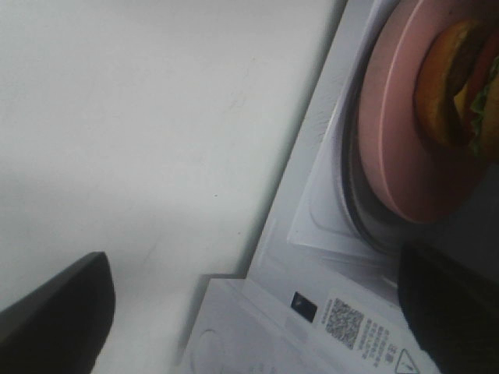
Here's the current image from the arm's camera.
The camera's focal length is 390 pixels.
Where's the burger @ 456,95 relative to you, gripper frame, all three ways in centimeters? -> To get to the burger @ 456,95: 15.8 cm right, 2.2 cm up and 19.0 cm forward.
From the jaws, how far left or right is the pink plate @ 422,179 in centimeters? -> Around 15.3 cm right.
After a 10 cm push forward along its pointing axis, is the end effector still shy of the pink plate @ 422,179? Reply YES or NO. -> YES
